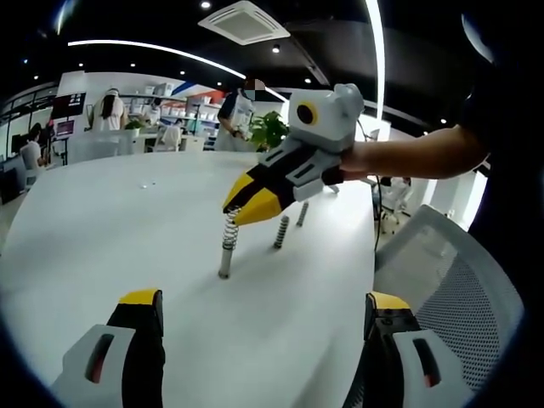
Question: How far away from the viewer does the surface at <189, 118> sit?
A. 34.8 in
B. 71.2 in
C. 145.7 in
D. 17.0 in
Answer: C

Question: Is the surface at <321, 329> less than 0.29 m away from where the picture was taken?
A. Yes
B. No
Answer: A

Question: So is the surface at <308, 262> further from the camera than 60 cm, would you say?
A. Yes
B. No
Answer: B

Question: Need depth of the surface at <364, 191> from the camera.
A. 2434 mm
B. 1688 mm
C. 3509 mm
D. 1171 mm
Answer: D

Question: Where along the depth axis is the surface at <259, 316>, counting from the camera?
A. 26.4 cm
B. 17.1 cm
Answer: B

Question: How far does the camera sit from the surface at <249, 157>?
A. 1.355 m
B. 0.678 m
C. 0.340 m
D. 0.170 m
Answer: A

